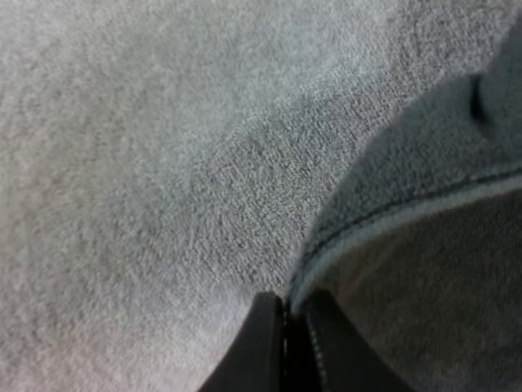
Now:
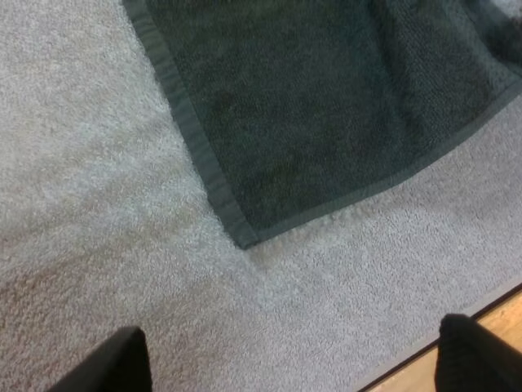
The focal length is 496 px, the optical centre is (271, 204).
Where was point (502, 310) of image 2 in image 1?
out of view
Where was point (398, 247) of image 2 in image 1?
out of view
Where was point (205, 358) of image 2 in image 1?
out of view
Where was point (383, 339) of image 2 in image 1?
out of view
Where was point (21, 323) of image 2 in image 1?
out of view
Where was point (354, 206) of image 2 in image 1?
out of view
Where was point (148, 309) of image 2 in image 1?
out of view
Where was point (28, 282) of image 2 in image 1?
out of view
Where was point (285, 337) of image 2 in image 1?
out of view
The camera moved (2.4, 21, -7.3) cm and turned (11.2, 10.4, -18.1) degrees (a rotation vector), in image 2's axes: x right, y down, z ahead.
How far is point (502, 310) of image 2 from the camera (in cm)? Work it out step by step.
Match in image 1: out of view, so can't triangulate
Estimated depth ~ 34.1 cm
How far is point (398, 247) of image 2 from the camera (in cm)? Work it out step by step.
Match in image 1: out of view, so can't triangulate
Estimated depth ~ 33.7 cm
